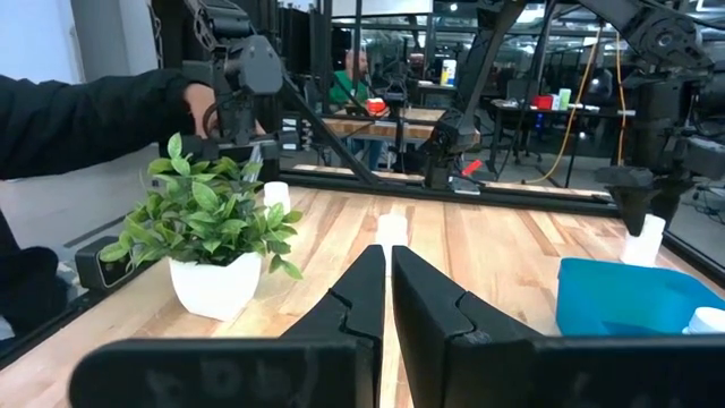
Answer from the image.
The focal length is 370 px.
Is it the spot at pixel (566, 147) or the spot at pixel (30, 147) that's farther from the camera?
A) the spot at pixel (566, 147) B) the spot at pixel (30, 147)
A)
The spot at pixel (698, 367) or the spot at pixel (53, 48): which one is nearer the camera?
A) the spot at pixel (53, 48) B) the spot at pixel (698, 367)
B)
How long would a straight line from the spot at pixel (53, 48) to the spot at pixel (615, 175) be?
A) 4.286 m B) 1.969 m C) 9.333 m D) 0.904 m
A)
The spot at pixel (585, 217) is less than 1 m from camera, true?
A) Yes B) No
A)
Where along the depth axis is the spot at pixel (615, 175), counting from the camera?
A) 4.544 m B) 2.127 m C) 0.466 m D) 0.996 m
C)
